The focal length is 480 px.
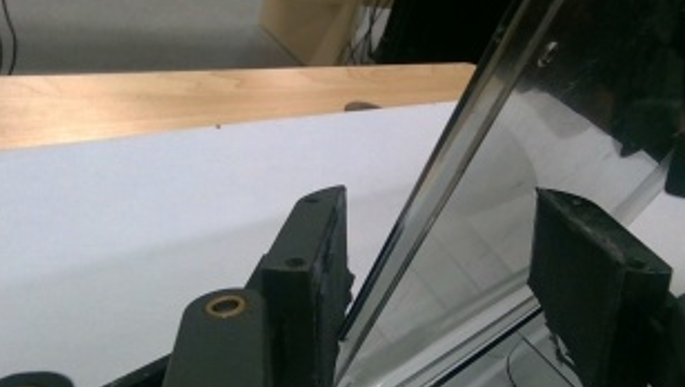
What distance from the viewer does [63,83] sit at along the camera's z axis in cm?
33.2

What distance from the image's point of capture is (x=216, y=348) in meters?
0.061

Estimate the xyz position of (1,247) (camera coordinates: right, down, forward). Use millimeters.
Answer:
(-132, 22, 200)

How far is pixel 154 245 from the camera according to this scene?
221 millimetres

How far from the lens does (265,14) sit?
215.1 cm

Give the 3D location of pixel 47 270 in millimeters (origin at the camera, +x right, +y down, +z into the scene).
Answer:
(-114, 30, 197)

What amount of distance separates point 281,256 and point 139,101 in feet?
0.981

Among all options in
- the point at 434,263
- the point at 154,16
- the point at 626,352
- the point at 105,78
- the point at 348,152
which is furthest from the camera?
the point at 154,16

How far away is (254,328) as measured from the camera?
65mm

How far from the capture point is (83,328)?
0.596 ft

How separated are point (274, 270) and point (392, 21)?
147.8cm

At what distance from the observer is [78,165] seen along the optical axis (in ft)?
0.810

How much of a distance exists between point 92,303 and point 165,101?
0.192 m

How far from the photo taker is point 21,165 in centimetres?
23.7

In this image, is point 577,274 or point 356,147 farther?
point 356,147

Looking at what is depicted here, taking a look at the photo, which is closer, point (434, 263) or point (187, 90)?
point (434, 263)

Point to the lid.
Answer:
(543, 154)

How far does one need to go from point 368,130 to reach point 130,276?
200 mm
